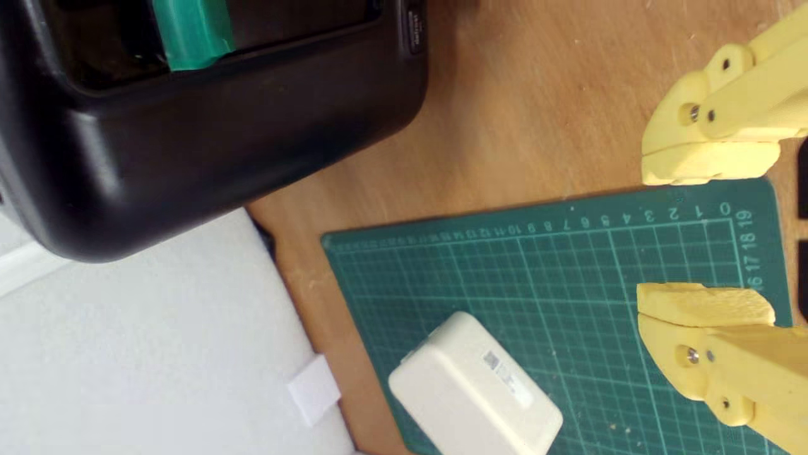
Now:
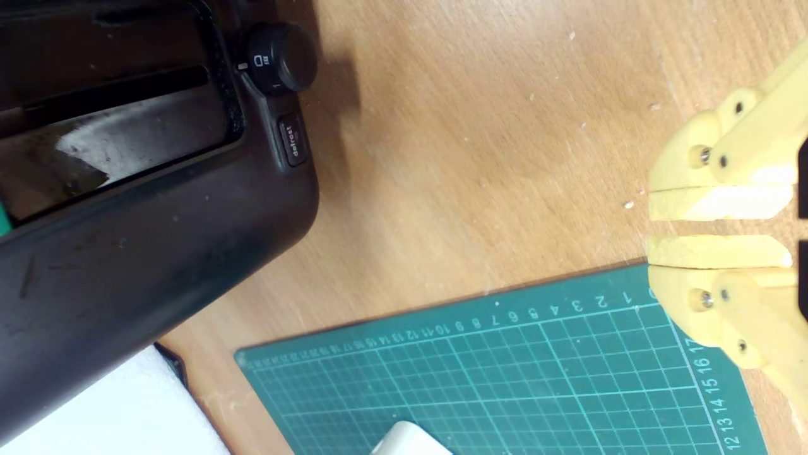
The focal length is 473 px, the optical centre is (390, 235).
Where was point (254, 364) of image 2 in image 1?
[337, 248]
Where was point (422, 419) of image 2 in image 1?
[478, 312]
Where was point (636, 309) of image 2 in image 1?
[704, 224]
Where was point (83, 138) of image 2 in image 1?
out of view
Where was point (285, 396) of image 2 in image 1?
[358, 279]
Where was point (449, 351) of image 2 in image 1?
[517, 250]
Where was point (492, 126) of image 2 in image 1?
[604, 31]
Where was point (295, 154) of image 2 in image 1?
[417, 42]
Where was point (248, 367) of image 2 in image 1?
[331, 250]
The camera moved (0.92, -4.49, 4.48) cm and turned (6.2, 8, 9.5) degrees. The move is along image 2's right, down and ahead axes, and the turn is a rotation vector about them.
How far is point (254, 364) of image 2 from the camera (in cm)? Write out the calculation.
In image 1: (337, 248)
Lens distortion: small
Corrected for the turn = (337, 248) rotated by (-6.2, -8, -9.5) degrees = (275, 315)
Shift in y = 315 - 364 = -49 px
Pixels from centre = 315 - 235 = 80 px
Depth = (focal length * move down - pixels from centre * move ahead) / shift = (473 * (-4.49) - 80 * 4.48) / (-49) = (-2123.77 - 358.4) / (-49) = -2482.17 / (-49) = 50.7 cm
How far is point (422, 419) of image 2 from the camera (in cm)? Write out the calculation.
In image 1: (478, 312)
Lens distortion: small
Corrected for the turn = (478, 312) rotated by (-6.2, -8, -9.5) degrees = (428, 353)
Shift in y = 353 - 419 = -66 px
Pixels from centre = 353 - 235 = 118 px
Depth = (focal length * move down - pixels from centre * move ahead) / shift = (473 * (-4.49) - 118 * 4.48) / (-66) = (-2123.77 - 528.64) / (-66) = -2652.41 / (-66) = 40.2 cm
